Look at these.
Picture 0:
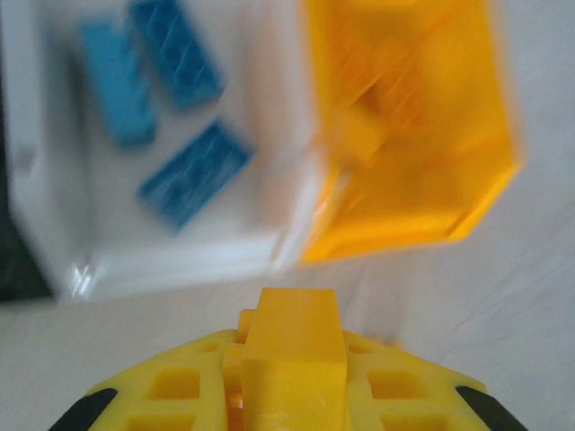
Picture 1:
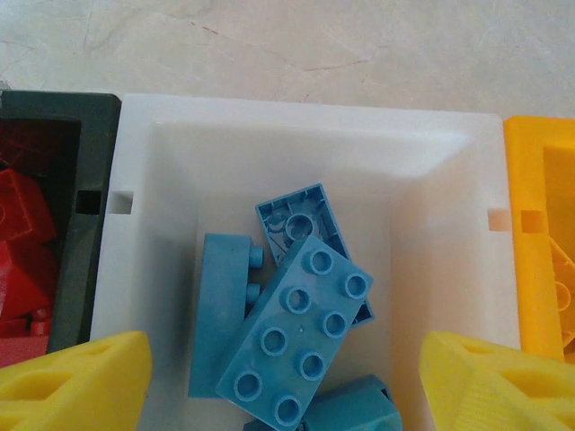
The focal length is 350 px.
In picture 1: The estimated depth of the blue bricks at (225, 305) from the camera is 0.14 m.
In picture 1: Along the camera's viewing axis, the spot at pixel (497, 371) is 0.07 m out.
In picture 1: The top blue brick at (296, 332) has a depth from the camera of 0.12 m.
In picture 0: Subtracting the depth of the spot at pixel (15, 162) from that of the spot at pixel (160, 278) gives 0.05 m.
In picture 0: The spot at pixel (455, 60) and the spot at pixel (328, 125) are 0.13 m apart.
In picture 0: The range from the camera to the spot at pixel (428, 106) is 0.25 m.
